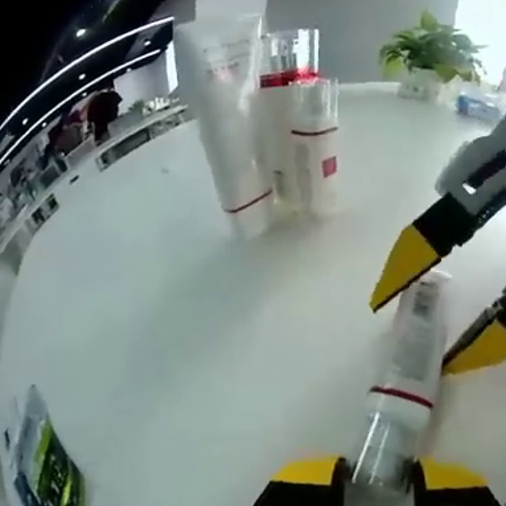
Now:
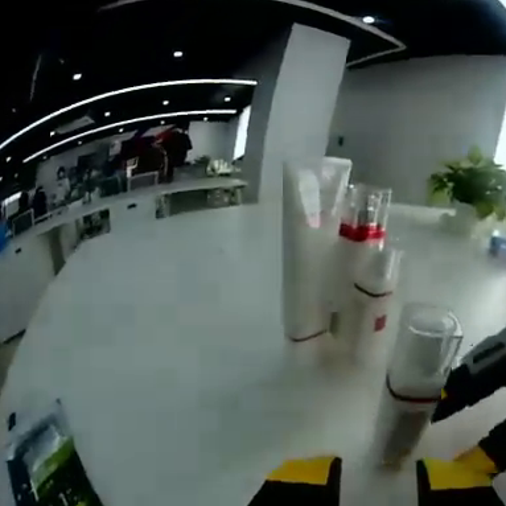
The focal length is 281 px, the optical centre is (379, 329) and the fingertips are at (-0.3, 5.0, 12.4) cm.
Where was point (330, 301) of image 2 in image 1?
[270, 161]
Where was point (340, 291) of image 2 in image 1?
[279, 147]
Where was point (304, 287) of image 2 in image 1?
[230, 146]
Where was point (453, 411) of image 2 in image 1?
[440, 258]
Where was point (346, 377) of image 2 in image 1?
[302, 235]
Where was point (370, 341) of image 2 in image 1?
[323, 189]
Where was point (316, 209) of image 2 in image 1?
[225, 63]
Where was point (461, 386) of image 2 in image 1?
[446, 222]
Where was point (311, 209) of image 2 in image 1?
[219, 64]
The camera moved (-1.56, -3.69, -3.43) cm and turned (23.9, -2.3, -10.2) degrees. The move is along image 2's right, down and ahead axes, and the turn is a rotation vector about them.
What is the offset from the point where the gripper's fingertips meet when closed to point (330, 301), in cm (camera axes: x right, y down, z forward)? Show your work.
Match in image 1: (270, 161)
Lens distortion: too large to triangulate
Depth ≈ 24.6 cm
Right of the camera = (x - centre x) × depth / focal length = (330 - 379) × 24.6 / 281 = -4.3 cm
Down from the camera = (y - centre y) × depth / focal length = (301 - 329) × 24.6 / 281 = -2.5 cm
Offset = (right, down, depth) - fingertips = (-4.3, -2.5, 24.6) - (-0.3, 5.0, 12.4) = (-4.0, -7.5, 12.2) cm
Would closing now pinch that exact spot? no
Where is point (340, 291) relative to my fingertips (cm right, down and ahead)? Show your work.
Match in image 1: (279, 147)
Lens distortion: too large to triangulate
Depth ≈ 25.1 cm
Right of the camera = (x - centre x) × depth / focal length = (340 - 379) × 25.1 / 281 = -3.5 cm
Down from the camera = (y - centre y) × depth / focal length = (291 - 329) × 25.1 / 281 = -3.4 cm
Offset = (right, down, depth) - fingertips = (-3.5, -3.4, 25.1) - (-0.3, 5.0, 12.4) = (-3.2, -8.4, 12.7) cm
Would closing now pinch that exact spot? no
